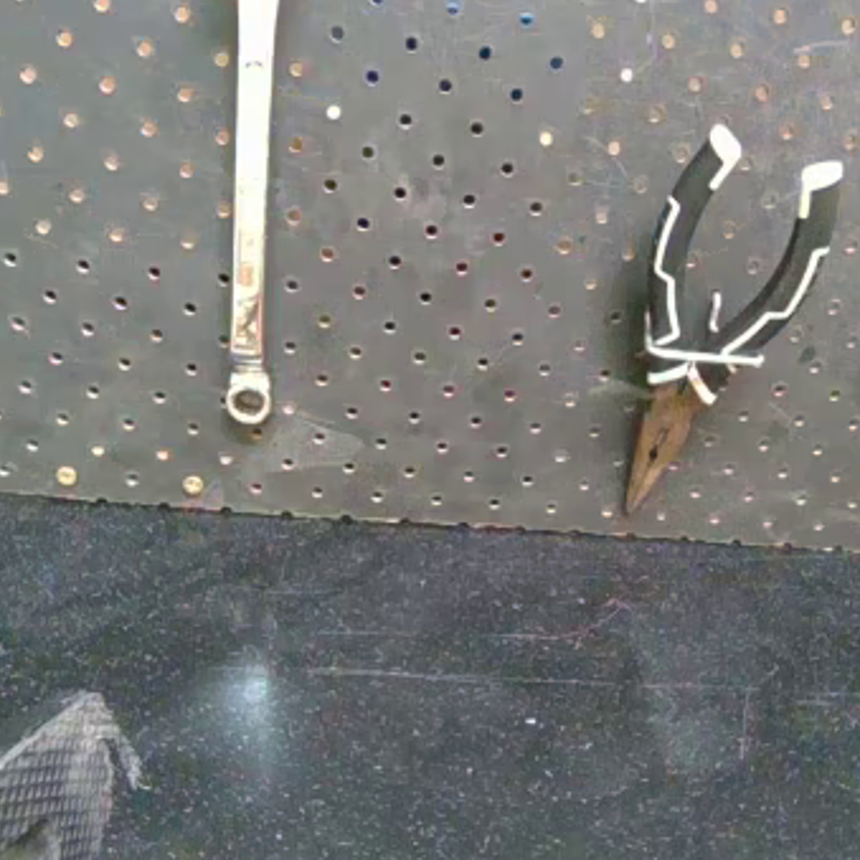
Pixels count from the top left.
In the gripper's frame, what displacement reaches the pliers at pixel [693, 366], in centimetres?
right 6.4 cm; down 4.3 cm; forward 22.7 cm

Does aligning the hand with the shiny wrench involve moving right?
no

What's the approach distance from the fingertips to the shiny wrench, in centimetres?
23.1 cm

